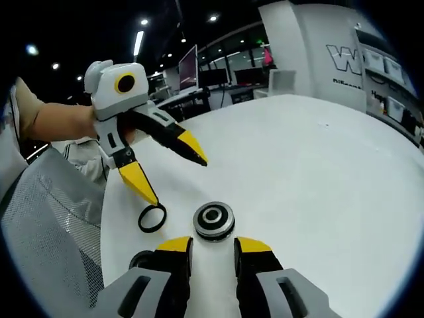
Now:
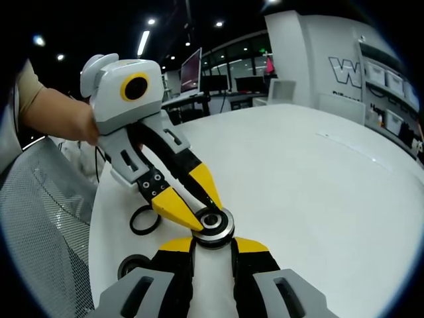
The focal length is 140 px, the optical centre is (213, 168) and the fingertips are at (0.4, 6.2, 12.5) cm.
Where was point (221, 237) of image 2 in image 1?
[222, 230]
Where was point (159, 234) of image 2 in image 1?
[165, 230]
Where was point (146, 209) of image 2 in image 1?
[153, 207]
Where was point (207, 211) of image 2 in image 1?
[209, 206]
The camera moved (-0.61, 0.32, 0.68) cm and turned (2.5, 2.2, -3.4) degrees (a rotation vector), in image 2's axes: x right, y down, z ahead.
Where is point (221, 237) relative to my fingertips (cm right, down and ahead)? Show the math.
In image 1: (222, 230)
Lens distortion: small
Corrected for the turn = (222, 230) rotated by (-2.5, -2.2, 3.4) degrees = (213, 238)
Shift in x = 213 − 221 = -8 px, too small to triangulate
Estimated depth ≈ 11.0 cm
Right of the camera ≈ 0.7 cm
Down from the camera ≈ 5.9 cm
Offset = (right, down, depth) − fingertips = (0.7, 5.9, 11.0) − (0.4, 6.2, 12.5) = (0.3, -0.3, -1.5) cm
Would the fingertips close on that exact spot? yes
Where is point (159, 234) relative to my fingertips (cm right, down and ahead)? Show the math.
In image 1: (165, 230)
Lens distortion: too large to triangulate
Estimated depth ≈ 13.5 cm
Right of the camera ≈ -6.0 cm
Down from the camera ≈ 7.3 cm
Offset = (right, down, depth) − fingertips = (-6.0, 7.3, 13.5) − (0.4, 6.2, 12.5) = (-6.4, 1.1, 1.0) cm
Would the fingertips close on that exact spot? no
